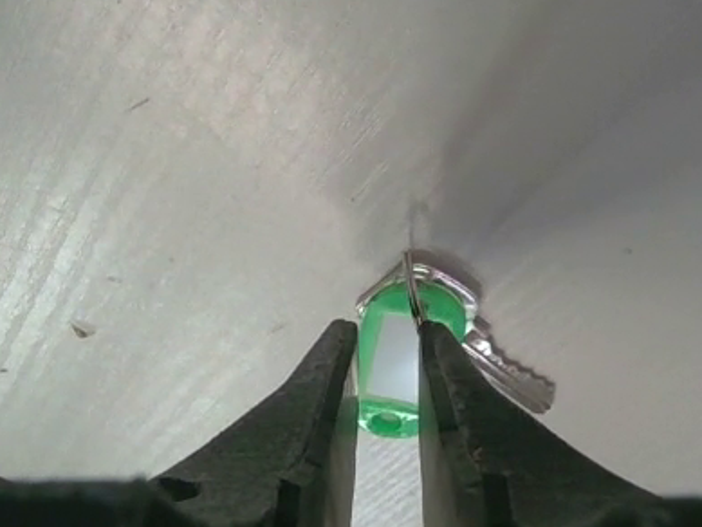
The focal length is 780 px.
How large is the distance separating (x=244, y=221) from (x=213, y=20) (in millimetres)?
42

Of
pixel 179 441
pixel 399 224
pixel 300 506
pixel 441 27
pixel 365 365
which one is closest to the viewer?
pixel 300 506

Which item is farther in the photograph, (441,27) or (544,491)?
(441,27)

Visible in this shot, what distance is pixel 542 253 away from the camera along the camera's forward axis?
0.507 ft

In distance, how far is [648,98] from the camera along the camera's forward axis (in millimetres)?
131

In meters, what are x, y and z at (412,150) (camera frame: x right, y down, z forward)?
(0.012, -0.021, 0.144)

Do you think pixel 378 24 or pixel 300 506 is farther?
pixel 378 24

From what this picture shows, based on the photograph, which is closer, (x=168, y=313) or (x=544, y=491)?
(x=544, y=491)

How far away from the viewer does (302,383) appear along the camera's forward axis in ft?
0.360

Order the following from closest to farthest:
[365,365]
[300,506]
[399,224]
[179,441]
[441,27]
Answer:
[300,506] < [441,27] < [399,224] < [365,365] < [179,441]

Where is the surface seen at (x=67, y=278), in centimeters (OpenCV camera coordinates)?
(-6.2, 0.3, 17.5)

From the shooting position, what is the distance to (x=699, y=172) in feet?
0.456

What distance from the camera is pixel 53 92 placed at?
0.146 meters

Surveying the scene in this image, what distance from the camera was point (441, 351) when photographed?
0.121 meters

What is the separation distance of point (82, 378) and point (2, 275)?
3.4 centimetres

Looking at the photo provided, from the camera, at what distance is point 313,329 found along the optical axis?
0.175 metres

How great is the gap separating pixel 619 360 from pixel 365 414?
0.195 ft

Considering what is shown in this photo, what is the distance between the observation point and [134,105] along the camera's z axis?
146mm

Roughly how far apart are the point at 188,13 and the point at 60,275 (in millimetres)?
71

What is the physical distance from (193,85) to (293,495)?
92 mm

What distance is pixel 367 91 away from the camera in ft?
0.453

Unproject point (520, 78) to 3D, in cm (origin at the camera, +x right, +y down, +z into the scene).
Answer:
(3.0, -3.2, 13.2)

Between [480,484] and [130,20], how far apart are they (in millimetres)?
102
